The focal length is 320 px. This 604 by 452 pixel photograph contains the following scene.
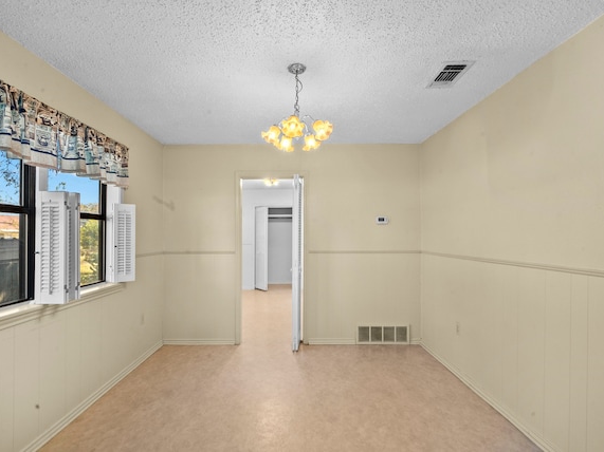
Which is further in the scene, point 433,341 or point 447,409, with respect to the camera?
point 433,341

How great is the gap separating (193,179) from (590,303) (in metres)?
3.91

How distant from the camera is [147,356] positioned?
3.60 meters

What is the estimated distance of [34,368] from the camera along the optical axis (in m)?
2.05

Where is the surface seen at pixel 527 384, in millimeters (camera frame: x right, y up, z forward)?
(1578, -1116, 2276)

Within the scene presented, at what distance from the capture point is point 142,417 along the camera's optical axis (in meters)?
2.41

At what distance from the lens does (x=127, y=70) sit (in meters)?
2.27

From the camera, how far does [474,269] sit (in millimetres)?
2942

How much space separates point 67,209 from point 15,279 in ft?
1.76

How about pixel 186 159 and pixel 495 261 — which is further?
pixel 186 159

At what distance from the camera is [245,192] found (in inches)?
308

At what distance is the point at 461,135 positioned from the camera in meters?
3.15

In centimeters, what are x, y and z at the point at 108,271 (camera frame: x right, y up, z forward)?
(-177, -42, 291)

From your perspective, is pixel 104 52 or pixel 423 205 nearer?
pixel 104 52

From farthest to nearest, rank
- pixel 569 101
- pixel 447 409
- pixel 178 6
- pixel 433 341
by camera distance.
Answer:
pixel 433 341, pixel 447 409, pixel 569 101, pixel 178 6

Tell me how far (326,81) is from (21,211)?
7.45ft

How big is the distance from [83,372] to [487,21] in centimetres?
365

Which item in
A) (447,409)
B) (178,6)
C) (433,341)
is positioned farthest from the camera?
(433,341)

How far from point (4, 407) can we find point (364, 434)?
2217 millimetres

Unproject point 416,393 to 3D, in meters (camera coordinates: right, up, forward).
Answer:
(0.99, -1.46, 2.81)

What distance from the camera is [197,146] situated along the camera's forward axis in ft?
13.5

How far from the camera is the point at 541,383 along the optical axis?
7.08 feet

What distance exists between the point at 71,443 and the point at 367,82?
3290 mm
